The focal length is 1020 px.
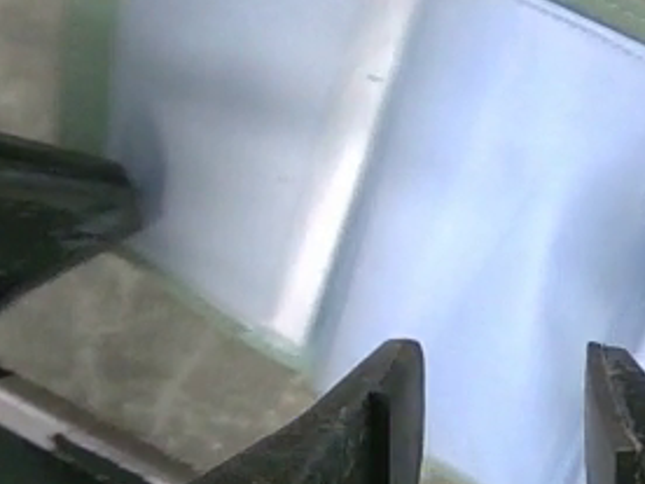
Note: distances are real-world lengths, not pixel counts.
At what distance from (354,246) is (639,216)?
6.0 centimetres

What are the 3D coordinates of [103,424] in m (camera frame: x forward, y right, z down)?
(0.278, -0.054, 0.047)

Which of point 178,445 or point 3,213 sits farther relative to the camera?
point 178,445

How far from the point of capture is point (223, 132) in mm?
227

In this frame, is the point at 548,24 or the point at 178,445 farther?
the point at 178,445

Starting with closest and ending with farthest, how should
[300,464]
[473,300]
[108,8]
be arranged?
1. [300,464]
2. [473,300]
3. [108,8]

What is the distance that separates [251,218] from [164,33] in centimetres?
4.5

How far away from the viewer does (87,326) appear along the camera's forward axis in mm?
272

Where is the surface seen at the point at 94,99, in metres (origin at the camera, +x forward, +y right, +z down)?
(0.249, -0.051, -0.033)

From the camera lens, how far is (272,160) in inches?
8.62

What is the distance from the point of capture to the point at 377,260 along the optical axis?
0.208m

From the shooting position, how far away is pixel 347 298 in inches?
8.46

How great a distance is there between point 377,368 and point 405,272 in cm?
6.9

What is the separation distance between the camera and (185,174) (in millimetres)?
235

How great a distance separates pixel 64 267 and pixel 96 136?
0.036 m

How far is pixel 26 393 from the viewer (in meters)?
0.293

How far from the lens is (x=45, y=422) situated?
0.953ft

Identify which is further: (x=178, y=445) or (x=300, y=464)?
(x=178, y=445)

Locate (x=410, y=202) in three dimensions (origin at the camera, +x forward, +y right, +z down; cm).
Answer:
(20.0, 1.8, -0.8)

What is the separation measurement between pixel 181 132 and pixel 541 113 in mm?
87

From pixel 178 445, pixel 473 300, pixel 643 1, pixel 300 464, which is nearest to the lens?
pixel 300 464

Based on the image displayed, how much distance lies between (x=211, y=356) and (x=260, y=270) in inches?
1.35

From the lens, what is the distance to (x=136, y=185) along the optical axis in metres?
0.247
